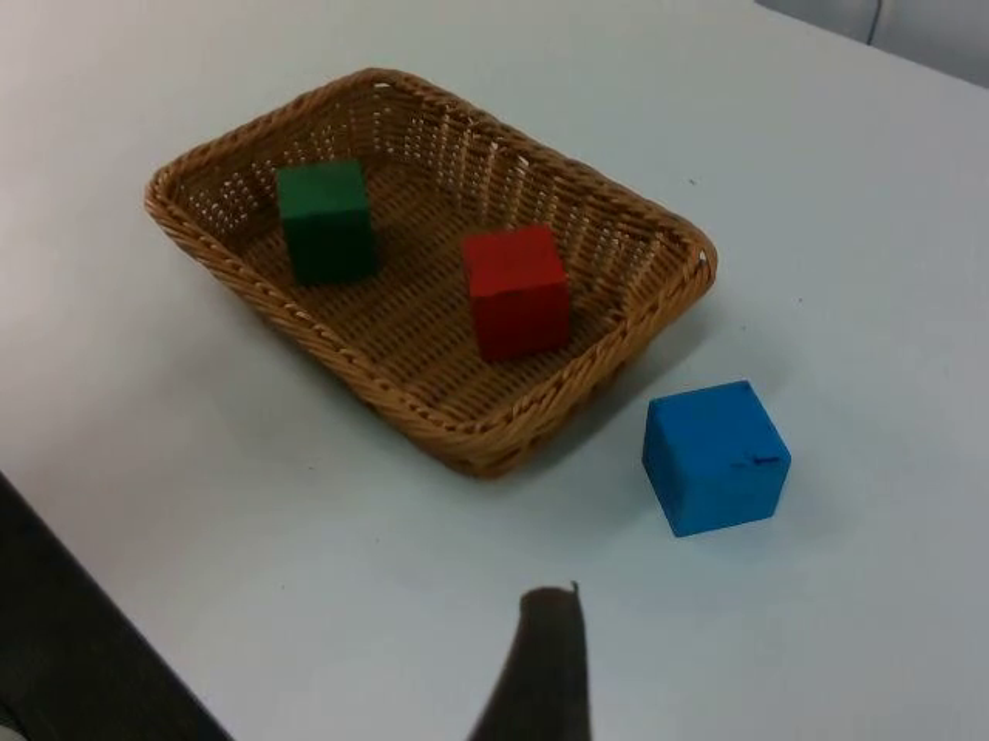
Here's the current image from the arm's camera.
the green cube at (x=325, y=209) width (real): 1.9 in
Euclidean distance the blue cube at (x=716, y=456) to the wicker basket at (x=452, y=173): 11.0 in
depth reading for the green cube at (x=325, y=209): 20.8 in
the green cube at (x=325, y=209) / the red cube at (x=516, y=278) distance: 4.9 in
